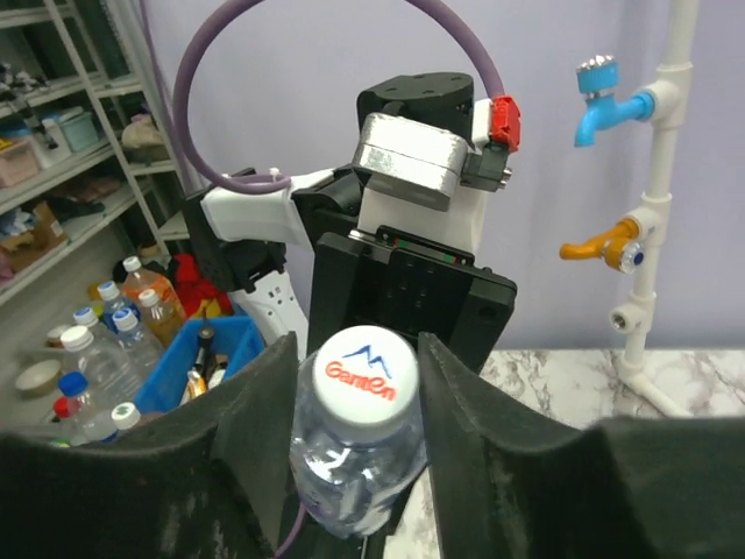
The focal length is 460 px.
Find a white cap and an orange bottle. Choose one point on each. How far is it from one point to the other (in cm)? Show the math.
White cap: at (366, 369), depth ≈ 13.0 cm
Orange bottle: at (141, 278), depth ≈ 94.1 cm
Gap across the image ≈ 48.5 cm
Depth gap = 94.1 − 13.0 = 81.1 cm
Straight-line distance = √(gap across the image² + depth gap²) = √(48.5² + 81.1²) = 94.5 cm
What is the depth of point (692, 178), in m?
0.65
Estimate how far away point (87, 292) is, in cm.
244.2
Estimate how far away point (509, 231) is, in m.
0.74
